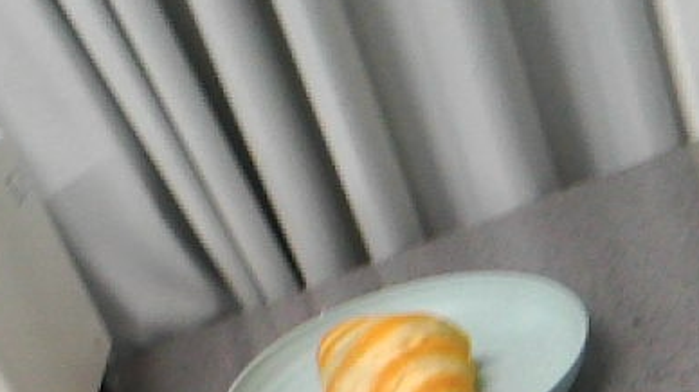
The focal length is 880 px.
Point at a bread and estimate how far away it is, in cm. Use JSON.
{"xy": [400, 380], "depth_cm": 42.8}
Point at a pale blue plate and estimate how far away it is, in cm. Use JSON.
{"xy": [534, 335], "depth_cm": 48.0}
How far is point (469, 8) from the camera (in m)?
0.672
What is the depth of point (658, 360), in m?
0.430
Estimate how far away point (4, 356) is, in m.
0.457
